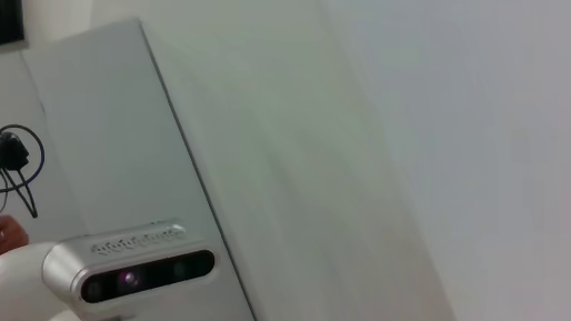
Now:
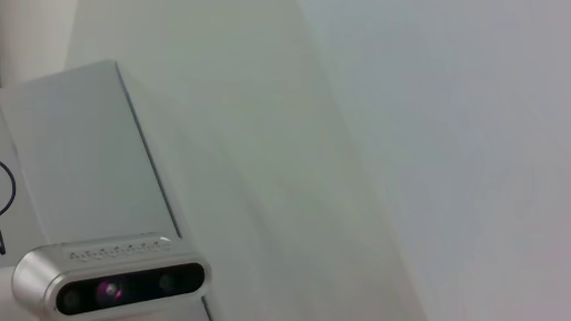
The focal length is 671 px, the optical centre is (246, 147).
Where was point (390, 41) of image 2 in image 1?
[406, 11]
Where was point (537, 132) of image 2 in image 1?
[548, 105]
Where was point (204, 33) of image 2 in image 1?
out of view
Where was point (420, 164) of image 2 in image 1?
[435, 132]
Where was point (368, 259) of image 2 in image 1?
[385, 220]
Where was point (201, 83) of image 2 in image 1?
[222, 45]
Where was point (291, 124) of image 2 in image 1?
[311, 88]
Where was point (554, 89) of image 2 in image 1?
[566, 63]
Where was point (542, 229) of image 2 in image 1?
[552, 198]
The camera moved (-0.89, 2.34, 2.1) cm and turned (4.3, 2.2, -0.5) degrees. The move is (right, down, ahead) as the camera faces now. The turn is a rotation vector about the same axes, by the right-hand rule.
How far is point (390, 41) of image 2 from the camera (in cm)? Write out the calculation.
In image 1: (406, 11)
Lens distortion: small
Without the rotation = (406, 11) rotated by (-4.3, -2.2, 0.5) degrees = (378, 65)
Disparity in y = 65 - 41 = 24 px
Pixels from centre = 65 - 147 = -82 px
Depth = (focal length · move down - pixels from centre · move ahead) / disparity = (671 · 2.34 - (-82) · 2.1) / 24 = (1570.14 - (-172.2)) / 24 = 1742.34 / 24 = 72.6 cm
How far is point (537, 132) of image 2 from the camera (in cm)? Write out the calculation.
In image 1: (548, 105)
Lens distortion: small
Without the rotation = (548, 105) rotated by (-4.3, -2.2, 0.5) degrees = (517, 158)
Disparity in y = 158 - 132 = 26 px
Pixels from centre = 158 - 147 = 11 px
Depth = (focal length · move down - pixels from centre · move ahead) / disparity = (671 · 2.34 - 11 · 2.1) / 26 = (1570.14 - 23.1) / 26 = 1547.04 / 26 = 59.5 cm
